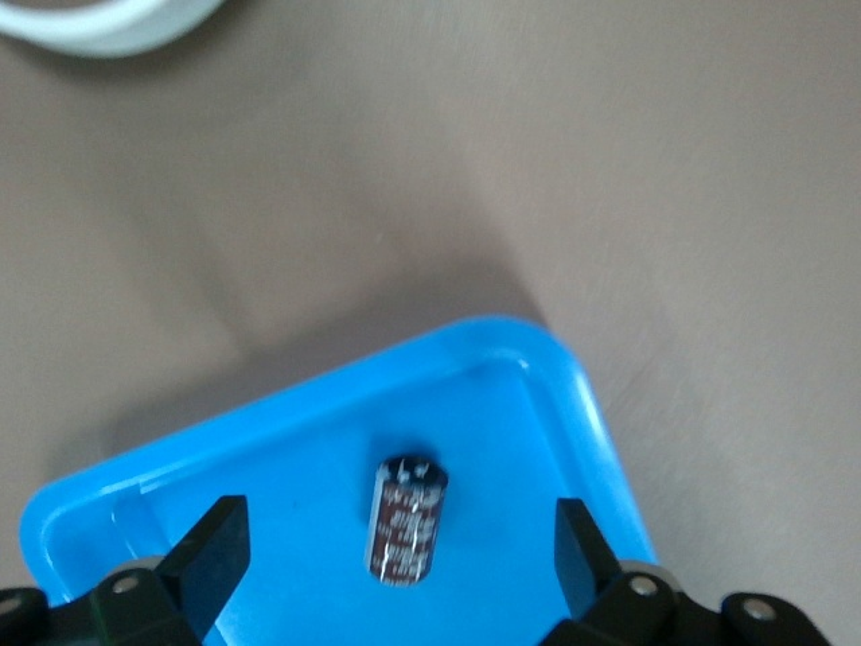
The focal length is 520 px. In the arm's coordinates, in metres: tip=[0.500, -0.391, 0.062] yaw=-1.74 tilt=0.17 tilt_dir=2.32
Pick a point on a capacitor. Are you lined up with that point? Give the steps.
Capacitor: at (408, 521)
Where the gripper would land: (425, 440)
Offset right in the image ≈ -0.004 m
Offset up in the image ≈ -0.022 m
Image right, in the arm's axes = (cos(yaw), sin(yaw)) = (cos(-1.74), sin(-1.74)) = (-0.168, -0.986)
Image up, in the arm's axes = (-sin(yaw), cos(yaw)) = (0.986, -0.168)
Move = offset right × image right + offset up × image up = -0.004 × (-0.168, -0.986) + (-0.022) × (0.986, -0.168) = (-0.021, 0.008) m
Goal = tip + move = (0.500, -0.391) + (-0.021, 0.008) = (0.479, -0.383) m
Length of the move = √((-0.021)² + 0.008²) = 0.022 m
Lined up (within 0.02 m)? 0.022 ≥ 0.02, so no
